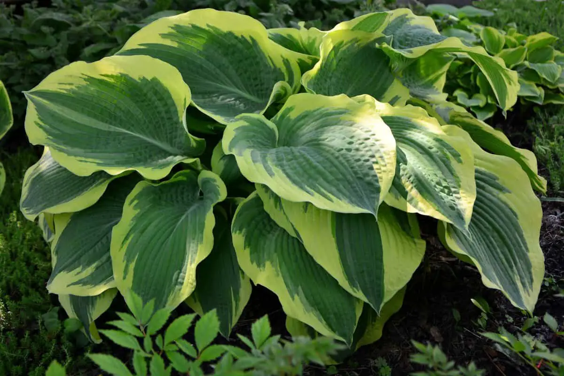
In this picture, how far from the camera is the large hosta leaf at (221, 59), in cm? About 139.7 cm
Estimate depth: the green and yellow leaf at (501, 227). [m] About 1.249 m
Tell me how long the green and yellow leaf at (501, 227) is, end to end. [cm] About 29.1 cm
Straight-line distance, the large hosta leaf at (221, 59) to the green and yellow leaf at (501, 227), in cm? About 54.6 cm
